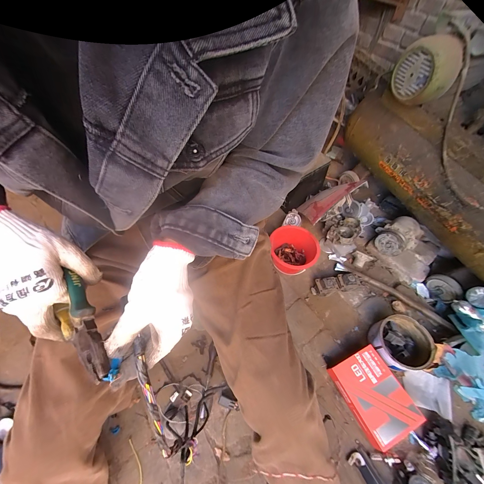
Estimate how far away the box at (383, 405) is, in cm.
65.2
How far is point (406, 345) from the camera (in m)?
0.681
